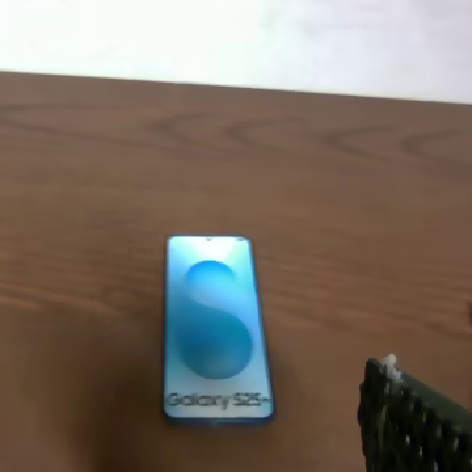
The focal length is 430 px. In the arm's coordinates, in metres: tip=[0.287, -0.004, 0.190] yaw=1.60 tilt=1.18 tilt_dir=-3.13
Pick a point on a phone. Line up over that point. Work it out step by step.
Phone: at (216, 369)
Where the gripper would land: below the picture
Offset right in the picture ~ 0.036 m
Offset up in the picture ~ 0.090 m
Picture right, in the arm's axes = (cos(yaw), sin(yaw)) = (cos(1.60), sin(1.60)) = (-0.029, 1.000)
Picture up, in the arm's axes = (-sin(yaw), cos(yaw)) = (-1.000, -0.029)
Move = offset right * picture right + offset up * picture up = 0.036 * (-0.029, 1.000) + 0.090 * (-1.000, -0.029) = (-0.091, 0.033) m
New position = tip + move = (0.287, -0.004) + (-0.091, 0.033) = (0.196, 0.029) m
Distance to move = sqrt((-0.091)**2 + 0.033**2) = 0.097 m
Lined up already (within 0.02 m)? 0.097 >= 0.02, so no
